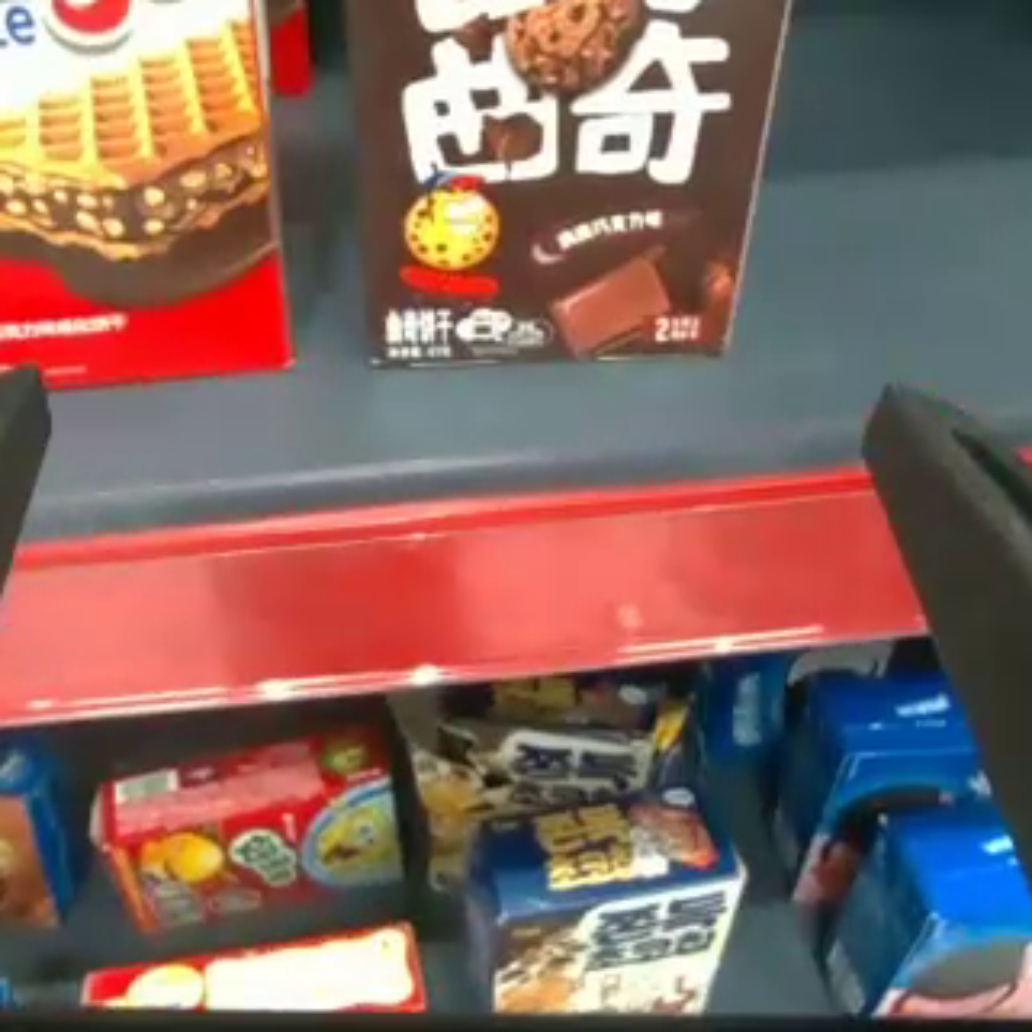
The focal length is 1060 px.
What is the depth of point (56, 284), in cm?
23.1
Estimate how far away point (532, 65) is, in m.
0.212
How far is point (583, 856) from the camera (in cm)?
42.2
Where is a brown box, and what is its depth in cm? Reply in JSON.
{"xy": [570, 27], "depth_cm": 20.7}
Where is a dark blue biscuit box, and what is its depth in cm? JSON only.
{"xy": [606, 879], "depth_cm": 41.5}
